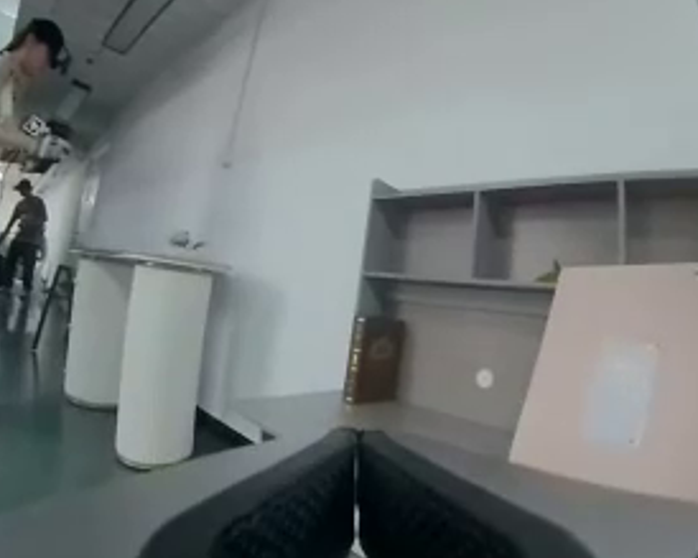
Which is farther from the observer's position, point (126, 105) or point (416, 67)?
point (126, 105)

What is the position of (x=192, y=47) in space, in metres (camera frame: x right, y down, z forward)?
(-1.254, -1.828, 2.618)

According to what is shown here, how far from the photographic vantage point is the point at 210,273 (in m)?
1.35

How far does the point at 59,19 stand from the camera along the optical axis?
7.474 feet

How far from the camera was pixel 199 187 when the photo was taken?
6.663ft

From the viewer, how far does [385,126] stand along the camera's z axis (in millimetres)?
1219

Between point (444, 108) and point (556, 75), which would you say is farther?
point (444, 108)

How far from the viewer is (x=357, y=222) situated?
124.0 cm

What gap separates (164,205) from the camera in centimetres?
234.2

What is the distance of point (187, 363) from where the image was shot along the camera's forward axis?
1.30 m

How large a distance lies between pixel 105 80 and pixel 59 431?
354.7cm

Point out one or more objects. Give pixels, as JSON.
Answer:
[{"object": "shelf", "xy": [551, 266]}]

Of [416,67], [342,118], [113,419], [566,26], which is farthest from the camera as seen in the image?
[113,419]

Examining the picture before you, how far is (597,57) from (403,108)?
603mm

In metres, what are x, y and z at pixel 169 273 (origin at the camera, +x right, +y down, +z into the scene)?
(-0.605, -0.012, 1.230)

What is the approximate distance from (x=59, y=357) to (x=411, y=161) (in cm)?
257.3

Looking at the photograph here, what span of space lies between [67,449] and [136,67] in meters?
3.33

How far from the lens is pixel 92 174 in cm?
375.3
